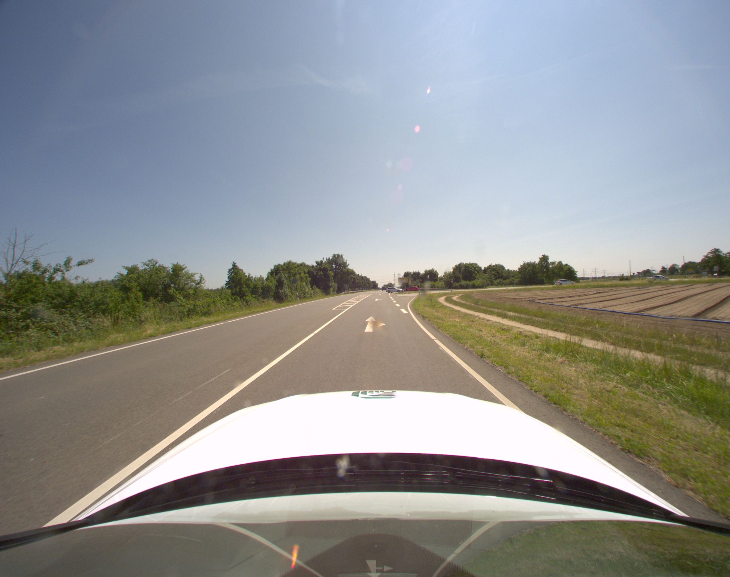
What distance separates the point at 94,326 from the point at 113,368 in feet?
26.3

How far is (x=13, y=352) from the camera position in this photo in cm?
735

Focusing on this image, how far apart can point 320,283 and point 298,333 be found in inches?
2152

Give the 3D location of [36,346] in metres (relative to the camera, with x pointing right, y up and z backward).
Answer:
(-9.65, -1.69, -7.91)

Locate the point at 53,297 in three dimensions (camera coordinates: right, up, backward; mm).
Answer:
(-13031, -454, -11261)

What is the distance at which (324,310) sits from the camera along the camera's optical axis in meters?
18.1

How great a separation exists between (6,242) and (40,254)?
91 centimetres

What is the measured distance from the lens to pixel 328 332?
930cm

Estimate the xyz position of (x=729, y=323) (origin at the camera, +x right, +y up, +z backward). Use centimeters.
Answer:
(1245, -125, -947)

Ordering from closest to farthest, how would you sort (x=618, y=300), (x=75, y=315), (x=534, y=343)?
(x=534, y=343) < (x=75, y=315) < (x=618, y=300)

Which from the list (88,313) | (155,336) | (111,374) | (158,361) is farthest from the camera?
(88,313)

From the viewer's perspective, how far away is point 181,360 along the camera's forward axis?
5.78 meters

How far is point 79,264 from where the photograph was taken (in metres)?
11.3

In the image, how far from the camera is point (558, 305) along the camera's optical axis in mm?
19195

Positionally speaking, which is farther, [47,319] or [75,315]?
[75,315]

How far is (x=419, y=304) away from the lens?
77.6 feet

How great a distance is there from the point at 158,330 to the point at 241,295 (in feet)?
52.1

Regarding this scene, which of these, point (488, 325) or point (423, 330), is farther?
point (488, 325)

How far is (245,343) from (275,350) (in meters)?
1.52

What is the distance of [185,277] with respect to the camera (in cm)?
2551

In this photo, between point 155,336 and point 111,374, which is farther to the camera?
point 155,336

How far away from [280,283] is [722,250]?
109797 millimetres

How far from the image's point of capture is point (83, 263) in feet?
37.3
